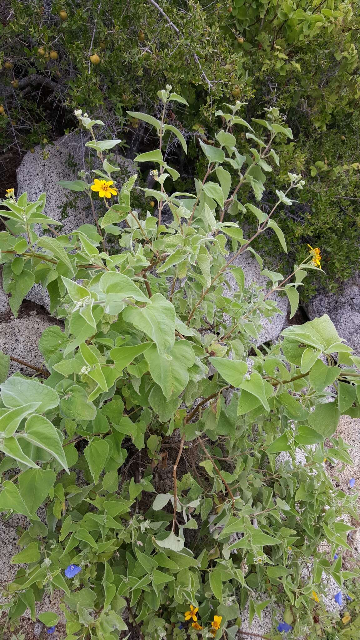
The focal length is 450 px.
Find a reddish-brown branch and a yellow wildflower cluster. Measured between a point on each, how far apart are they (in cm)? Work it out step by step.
Reddish-brown branch: at (175, 481), depth ≈ 81.0 cm
Yellow wildflower cluster: at (197, 624), depth ≈ 88.9 cm
Gap in the image plane ≈ 31.1 cm
Depth gap = 88.9 − 81.0 = 7.9 cm
Straight-line distance = √(gap in the image plane² + depth gap²) = √(31.1² + 7.9²) = 32.1 cm
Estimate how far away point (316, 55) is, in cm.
131.3
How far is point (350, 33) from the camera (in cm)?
131.7
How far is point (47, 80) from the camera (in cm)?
120.1
